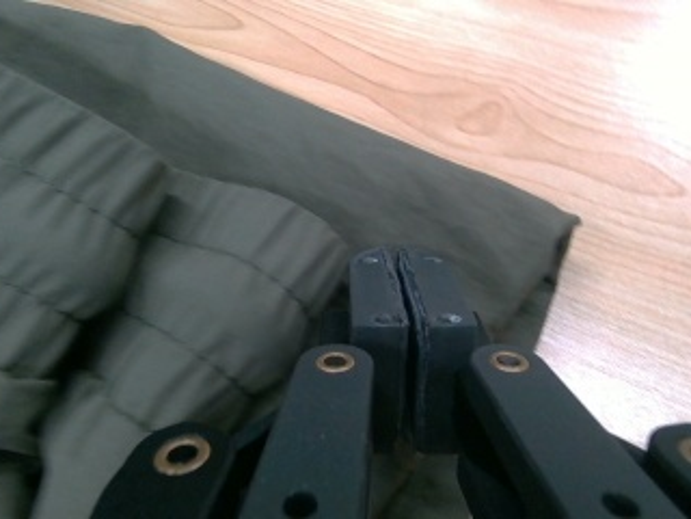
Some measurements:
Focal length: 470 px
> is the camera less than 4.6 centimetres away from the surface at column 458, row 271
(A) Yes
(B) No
(B)
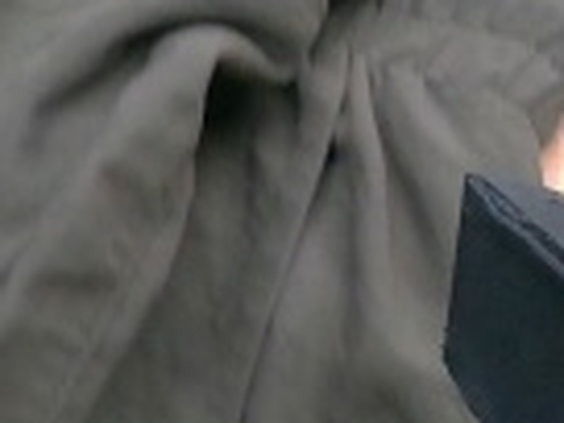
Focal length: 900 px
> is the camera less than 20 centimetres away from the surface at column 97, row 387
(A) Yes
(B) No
(A)
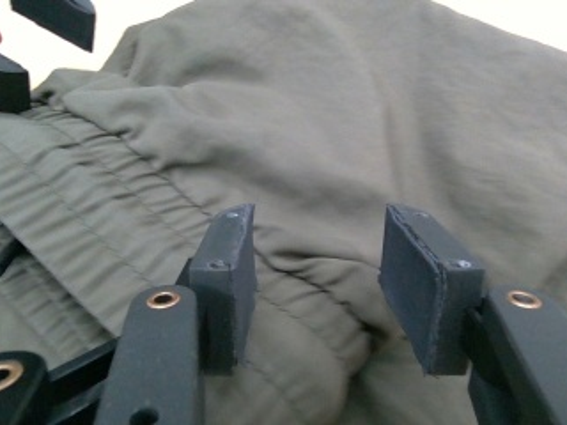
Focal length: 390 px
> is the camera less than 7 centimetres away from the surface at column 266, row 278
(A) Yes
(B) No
(B)
